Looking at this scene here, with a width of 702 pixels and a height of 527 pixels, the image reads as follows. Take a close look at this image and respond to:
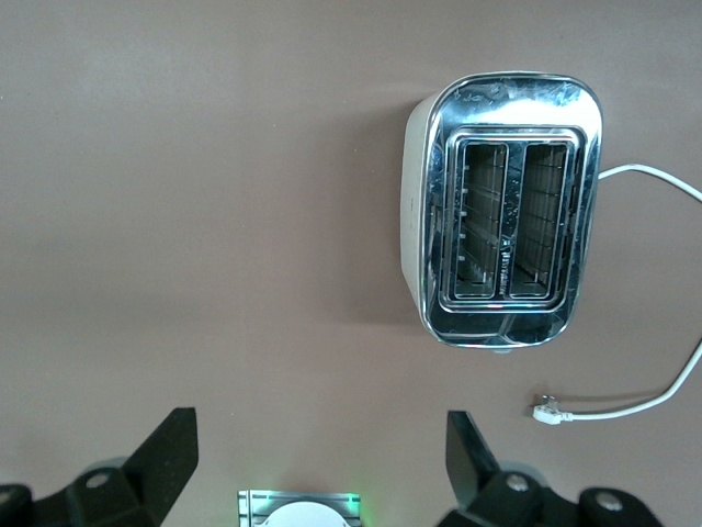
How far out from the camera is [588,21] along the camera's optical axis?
49.5 centimetres

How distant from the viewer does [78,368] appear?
60.9cm

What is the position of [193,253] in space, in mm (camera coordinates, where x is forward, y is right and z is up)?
(564, -214, 16)

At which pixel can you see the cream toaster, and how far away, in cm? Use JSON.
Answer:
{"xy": [505, 251], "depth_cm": 37.8}

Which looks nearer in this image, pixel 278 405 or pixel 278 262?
pixel 278 262

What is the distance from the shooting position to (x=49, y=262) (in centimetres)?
56.4

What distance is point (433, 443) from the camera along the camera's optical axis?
2.151ft

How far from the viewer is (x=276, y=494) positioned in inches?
26.77

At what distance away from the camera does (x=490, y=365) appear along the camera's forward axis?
0.618 m

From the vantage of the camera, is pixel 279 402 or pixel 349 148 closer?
pixel 349 148

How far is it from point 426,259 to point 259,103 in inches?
11.54

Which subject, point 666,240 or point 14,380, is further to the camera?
point 14,380

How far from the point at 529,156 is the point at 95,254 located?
0.544 meters

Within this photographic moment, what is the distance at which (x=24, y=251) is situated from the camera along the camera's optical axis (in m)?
0.559

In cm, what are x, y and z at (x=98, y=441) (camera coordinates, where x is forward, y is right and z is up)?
(64.5, -39.3, -27.1)

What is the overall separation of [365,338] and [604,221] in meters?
0.359

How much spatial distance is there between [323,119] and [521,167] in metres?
0.261

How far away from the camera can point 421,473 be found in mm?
672
